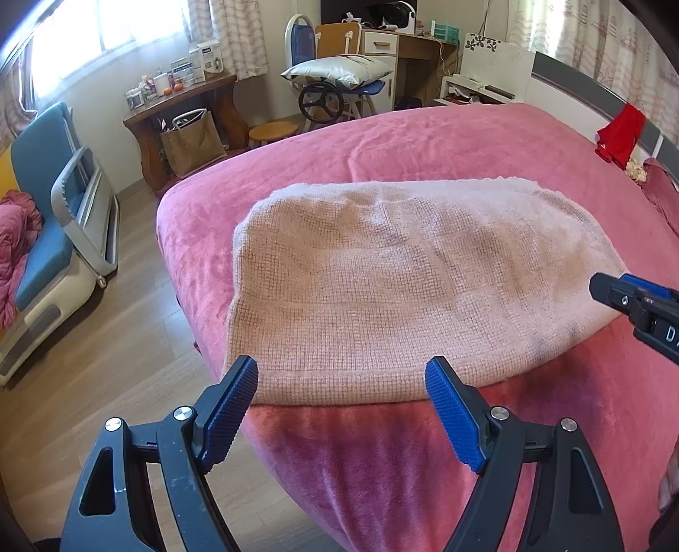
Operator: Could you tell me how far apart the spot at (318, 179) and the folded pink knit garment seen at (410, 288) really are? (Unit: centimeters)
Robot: 24.9 centimeters
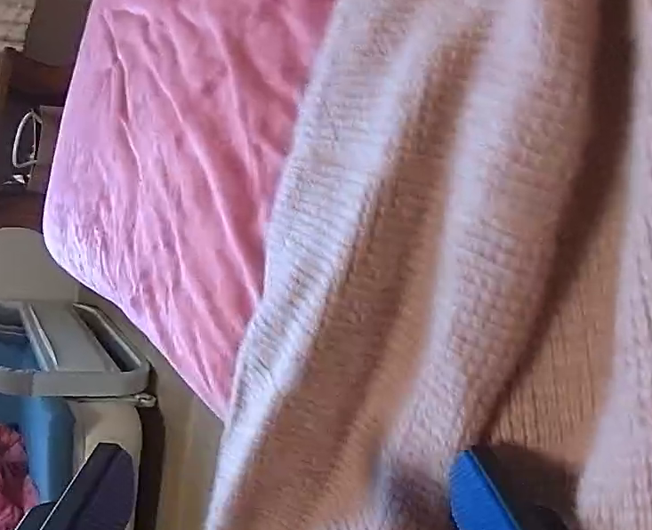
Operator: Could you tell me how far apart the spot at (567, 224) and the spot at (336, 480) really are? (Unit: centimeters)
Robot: 7.8 centimeters
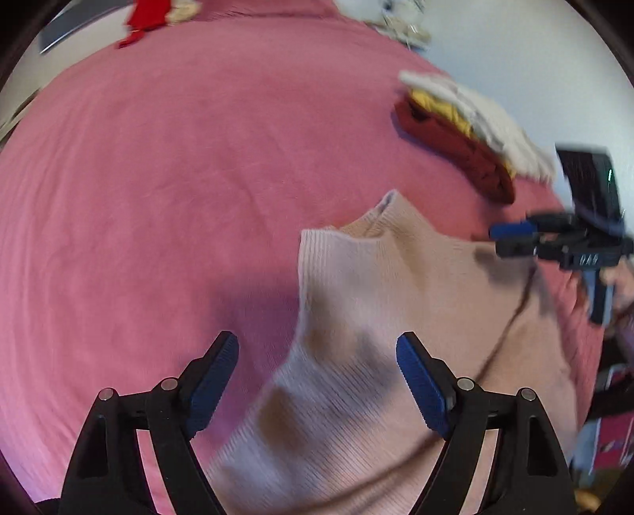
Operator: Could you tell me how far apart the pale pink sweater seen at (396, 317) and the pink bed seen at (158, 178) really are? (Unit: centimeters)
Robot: 24.3 centimeters
